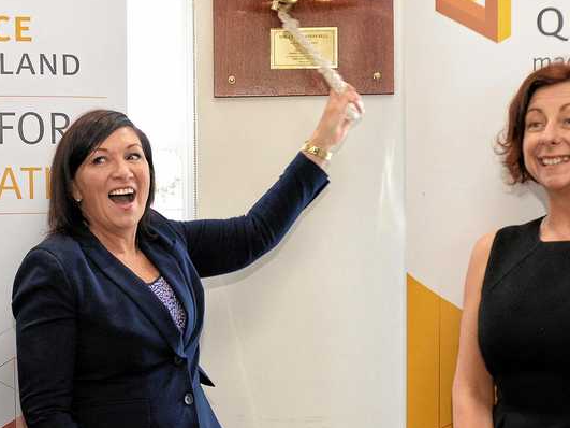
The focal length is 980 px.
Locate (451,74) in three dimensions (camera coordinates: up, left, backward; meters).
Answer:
(0.34, -0.40, -2.43)

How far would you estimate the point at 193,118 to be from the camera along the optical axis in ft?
8.73

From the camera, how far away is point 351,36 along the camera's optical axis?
2.60 m

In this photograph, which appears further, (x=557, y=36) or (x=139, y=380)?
(x=557, y=36)

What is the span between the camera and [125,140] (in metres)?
2.13

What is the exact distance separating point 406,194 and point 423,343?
37cm

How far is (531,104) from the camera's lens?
2.23 m

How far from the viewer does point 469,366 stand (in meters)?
2.26

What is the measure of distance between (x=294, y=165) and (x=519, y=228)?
564mm

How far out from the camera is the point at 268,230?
2451mm

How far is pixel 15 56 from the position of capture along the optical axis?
2.47 m

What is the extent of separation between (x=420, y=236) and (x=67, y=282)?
0.91m

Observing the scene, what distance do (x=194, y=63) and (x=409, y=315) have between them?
2.89 ft

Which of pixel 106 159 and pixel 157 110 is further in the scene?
pixel 157 110

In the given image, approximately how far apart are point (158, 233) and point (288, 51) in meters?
0.66

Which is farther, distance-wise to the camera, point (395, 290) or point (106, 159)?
point (395, 290)

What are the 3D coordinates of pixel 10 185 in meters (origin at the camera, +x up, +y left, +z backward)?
(0.07, 0.70, -2.46)

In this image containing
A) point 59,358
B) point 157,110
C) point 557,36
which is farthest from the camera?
point 157,110

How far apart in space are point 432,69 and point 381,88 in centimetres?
19

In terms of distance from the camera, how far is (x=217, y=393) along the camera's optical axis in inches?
104

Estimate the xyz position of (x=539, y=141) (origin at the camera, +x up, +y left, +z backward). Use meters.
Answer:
(0.16, -0.55, -2.17)

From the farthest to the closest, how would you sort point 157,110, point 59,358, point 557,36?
point 157,110, point 557,36, point 59,358

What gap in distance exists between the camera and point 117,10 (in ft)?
8.35
